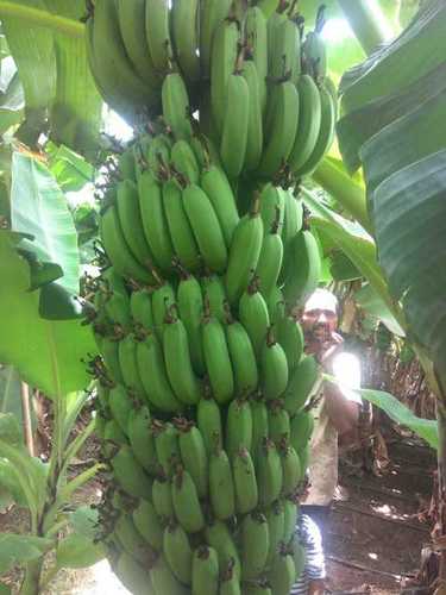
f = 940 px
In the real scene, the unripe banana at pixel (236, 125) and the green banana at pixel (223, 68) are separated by 0.1 meters, point to point.
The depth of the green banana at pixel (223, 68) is 1.4 meters.
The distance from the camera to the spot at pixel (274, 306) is 1.4 meters.
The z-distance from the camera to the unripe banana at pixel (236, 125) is 1.4 meters.
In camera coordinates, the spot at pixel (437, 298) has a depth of 1.3 meters.
